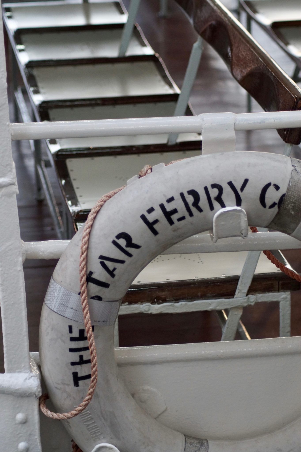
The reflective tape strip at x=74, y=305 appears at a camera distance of 1.5 meters.
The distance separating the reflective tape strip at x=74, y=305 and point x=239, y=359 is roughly 0.3 meters.
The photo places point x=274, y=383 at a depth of 1.7 meters.
